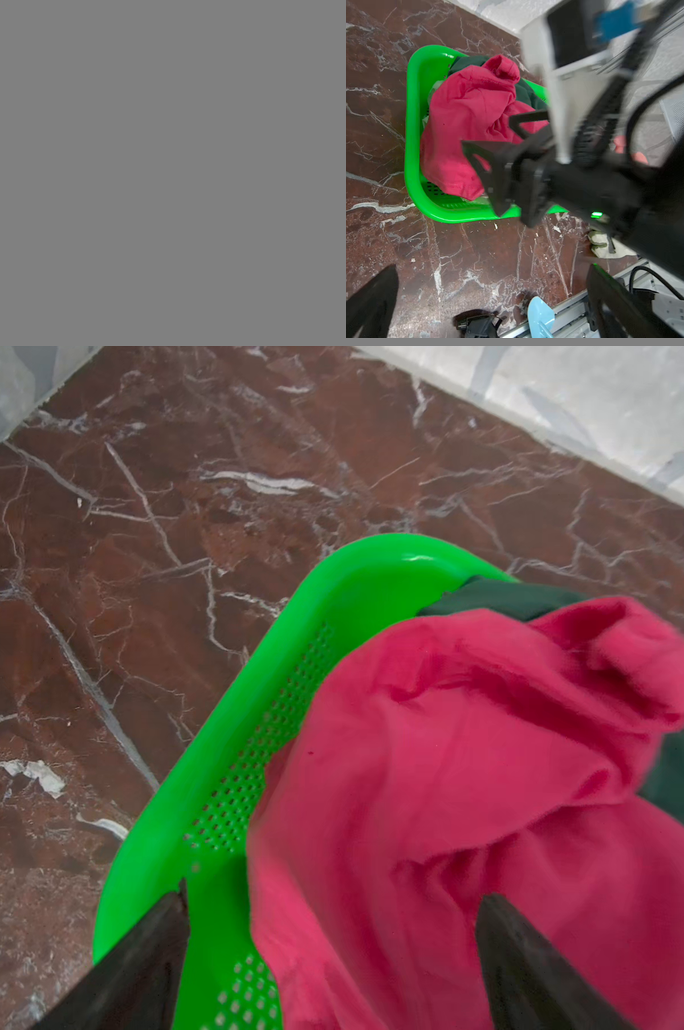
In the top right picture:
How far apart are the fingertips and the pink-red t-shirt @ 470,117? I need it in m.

0.21

